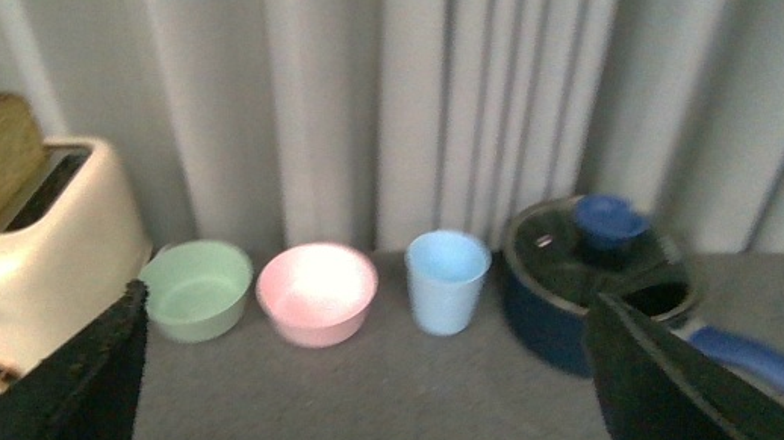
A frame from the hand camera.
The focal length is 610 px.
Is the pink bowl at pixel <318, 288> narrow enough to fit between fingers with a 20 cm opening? Yes
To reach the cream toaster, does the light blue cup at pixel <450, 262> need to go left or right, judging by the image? left
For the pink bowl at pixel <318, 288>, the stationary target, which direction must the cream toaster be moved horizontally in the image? right
